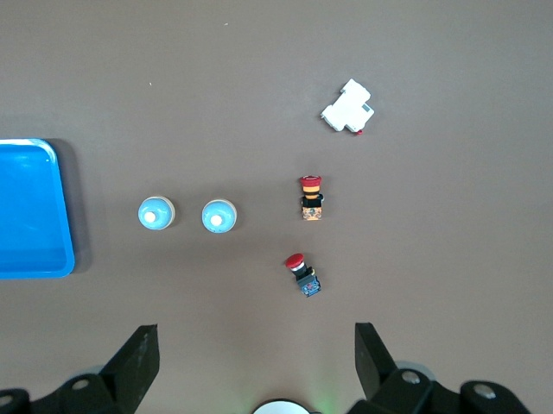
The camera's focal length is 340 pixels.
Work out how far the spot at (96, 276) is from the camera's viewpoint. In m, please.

0.670 meters

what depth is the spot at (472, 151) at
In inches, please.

23.5 inches

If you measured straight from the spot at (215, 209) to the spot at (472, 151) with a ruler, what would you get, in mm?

472 millimeters

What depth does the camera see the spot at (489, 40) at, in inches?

21.9 inches

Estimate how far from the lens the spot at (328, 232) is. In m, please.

0.636 meters

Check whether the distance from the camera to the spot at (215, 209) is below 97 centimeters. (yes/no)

yes

